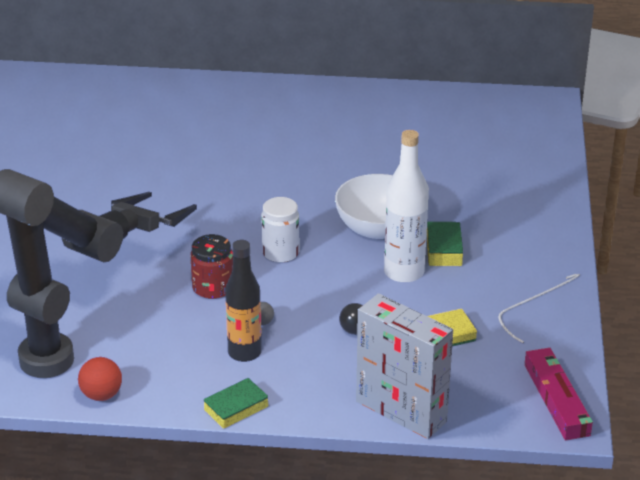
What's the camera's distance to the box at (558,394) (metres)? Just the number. 2.58
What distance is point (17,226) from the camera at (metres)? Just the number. 2.48
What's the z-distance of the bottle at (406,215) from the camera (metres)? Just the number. 2.79
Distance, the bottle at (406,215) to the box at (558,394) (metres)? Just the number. 0.44
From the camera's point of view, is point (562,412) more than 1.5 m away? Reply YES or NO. YES
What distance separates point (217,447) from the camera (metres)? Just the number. 3.40
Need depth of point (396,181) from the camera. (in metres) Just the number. 2.78
